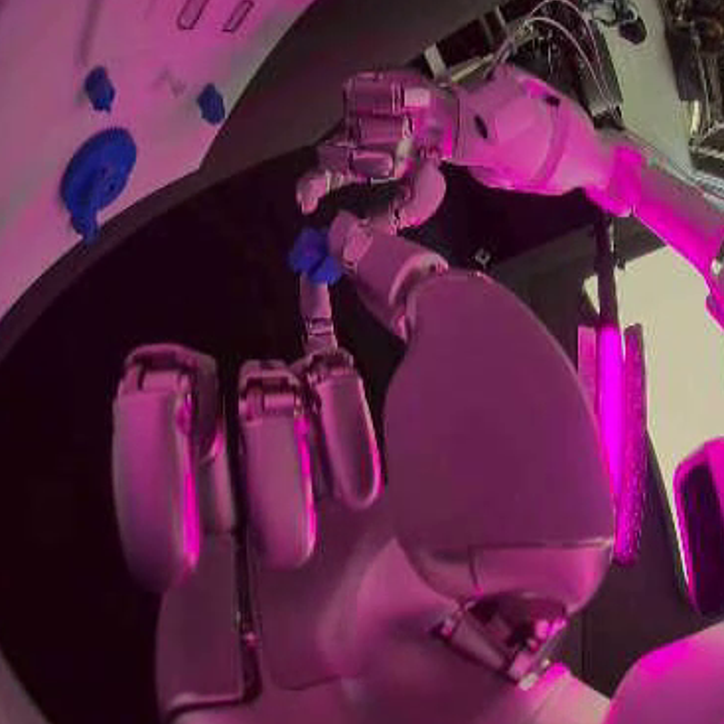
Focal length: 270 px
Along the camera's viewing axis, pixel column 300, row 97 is 0.300 meters out.
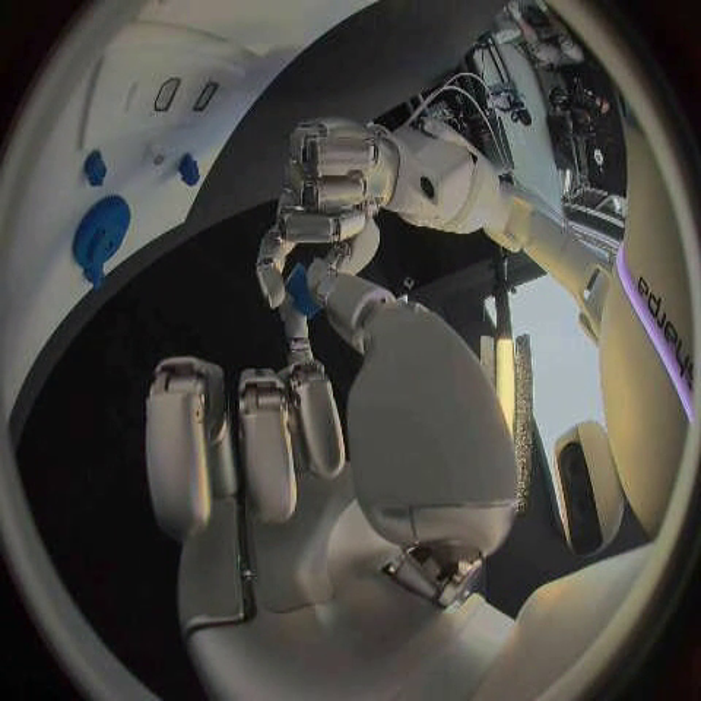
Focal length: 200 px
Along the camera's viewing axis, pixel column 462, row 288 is 2.260 meters out.
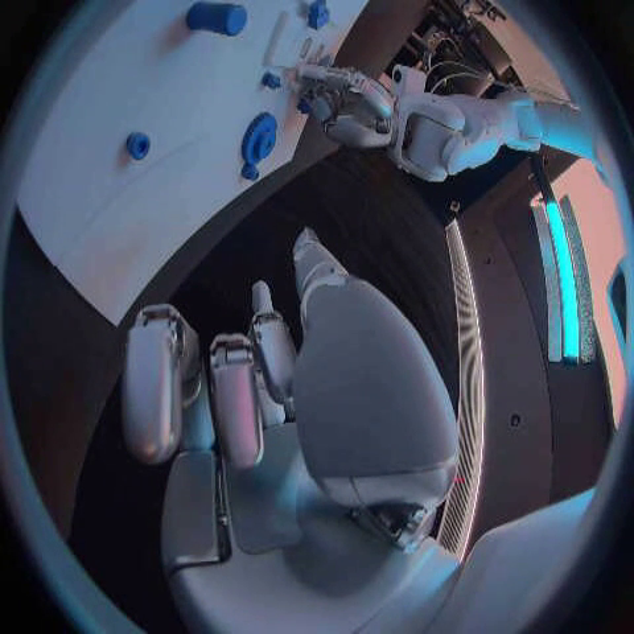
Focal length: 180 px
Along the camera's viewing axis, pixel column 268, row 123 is 0.167 meters out.
